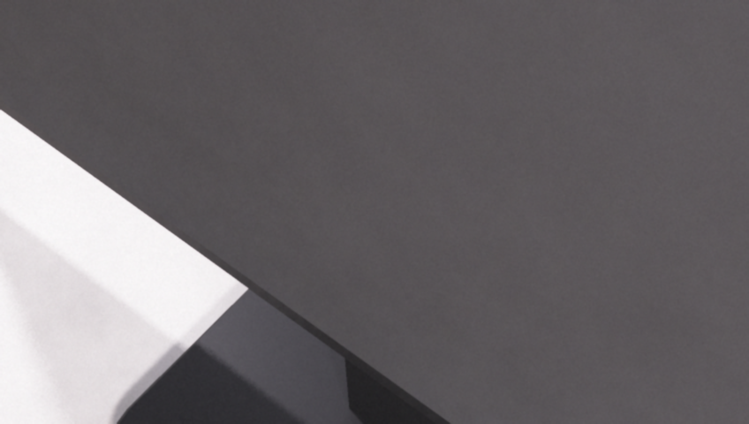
| camera depth of pixel (76,344) | 73.1 cm |
| pixel (211,219) distance from viewpoint | 62.1 cm |
| lens-to-pixel (208,381) distance | 70.6 cm |
| distance from pixel (653,287) to pixel (211,219) | 24.5 cm |
| distant one of pixel (322,37), pixel (62,402) | Pixel (62,402) |
